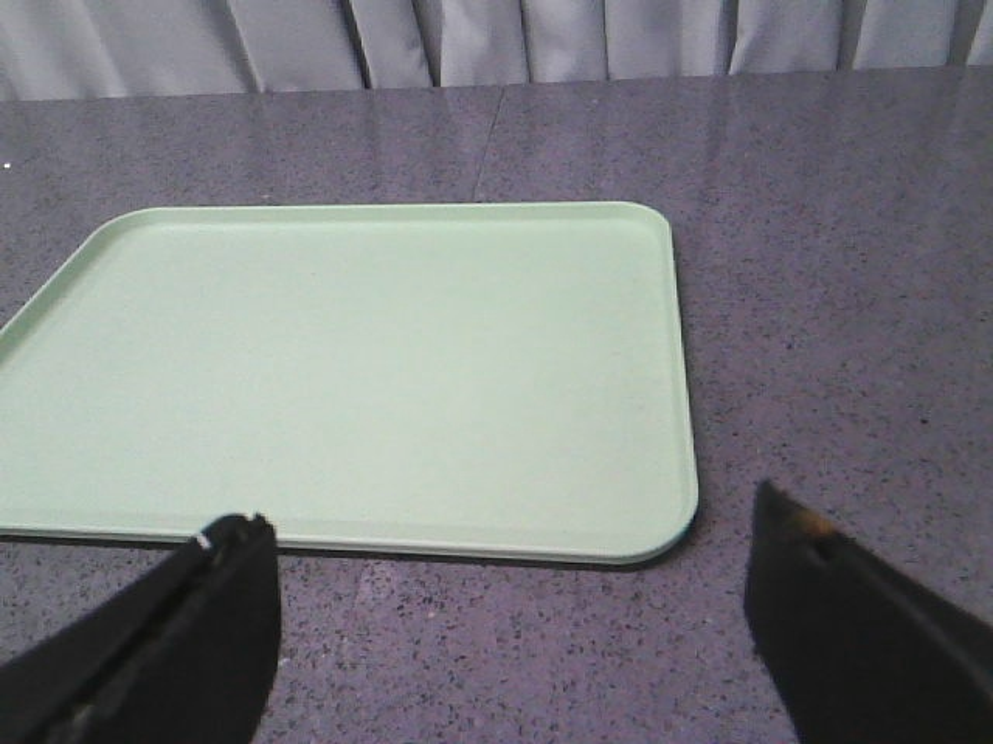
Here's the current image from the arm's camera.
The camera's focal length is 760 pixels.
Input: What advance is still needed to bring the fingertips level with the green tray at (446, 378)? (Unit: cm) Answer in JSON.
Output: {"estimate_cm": 25.8}
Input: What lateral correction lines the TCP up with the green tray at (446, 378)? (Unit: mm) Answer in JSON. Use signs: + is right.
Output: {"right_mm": -28}
